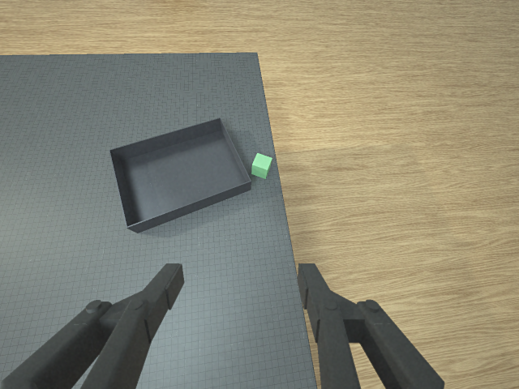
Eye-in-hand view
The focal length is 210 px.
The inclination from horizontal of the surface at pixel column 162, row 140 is 90 degrees.
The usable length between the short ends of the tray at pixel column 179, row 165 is 8.7 in.
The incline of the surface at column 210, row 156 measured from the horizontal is 0 degrees.
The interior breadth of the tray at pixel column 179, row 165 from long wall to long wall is 6.4 in.
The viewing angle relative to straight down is 23 degrees.
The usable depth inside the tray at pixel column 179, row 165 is 1.5 in.
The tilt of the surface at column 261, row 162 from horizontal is 1 degree.
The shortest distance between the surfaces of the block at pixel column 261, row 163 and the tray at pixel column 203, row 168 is 0.6 in.
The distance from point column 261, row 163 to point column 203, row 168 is 5.0 in.
